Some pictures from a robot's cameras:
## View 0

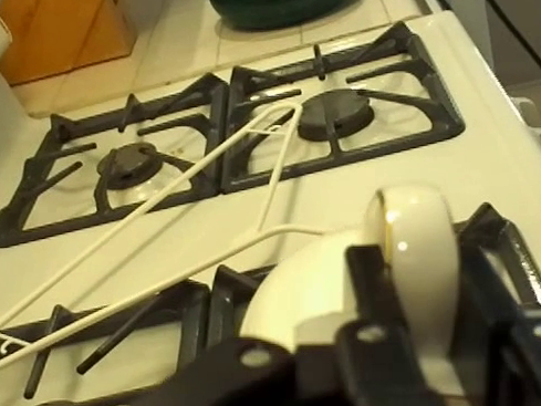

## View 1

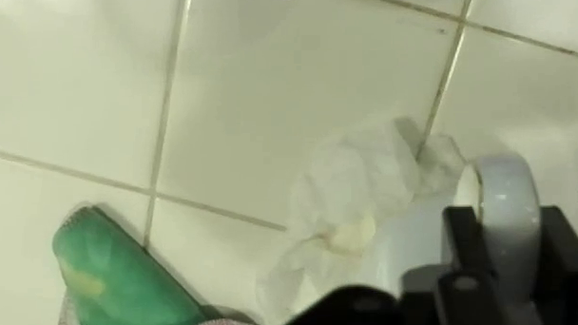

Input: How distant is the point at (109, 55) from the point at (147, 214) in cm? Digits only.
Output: 7.5
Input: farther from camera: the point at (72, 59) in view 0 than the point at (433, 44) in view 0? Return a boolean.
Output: True
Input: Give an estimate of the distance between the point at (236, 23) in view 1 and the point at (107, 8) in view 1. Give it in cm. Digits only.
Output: 5.4
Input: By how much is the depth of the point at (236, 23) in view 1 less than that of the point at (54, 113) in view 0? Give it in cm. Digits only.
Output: 78.3
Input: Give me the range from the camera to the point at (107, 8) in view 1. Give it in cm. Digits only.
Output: 30.1
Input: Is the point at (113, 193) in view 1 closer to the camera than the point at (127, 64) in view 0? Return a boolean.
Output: True
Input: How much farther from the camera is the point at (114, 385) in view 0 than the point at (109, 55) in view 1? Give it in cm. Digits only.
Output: 28.2
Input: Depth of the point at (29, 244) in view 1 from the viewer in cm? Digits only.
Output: 35.3
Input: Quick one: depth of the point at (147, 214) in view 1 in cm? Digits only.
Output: 33.5
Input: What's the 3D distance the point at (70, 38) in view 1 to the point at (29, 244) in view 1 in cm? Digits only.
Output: 10.6
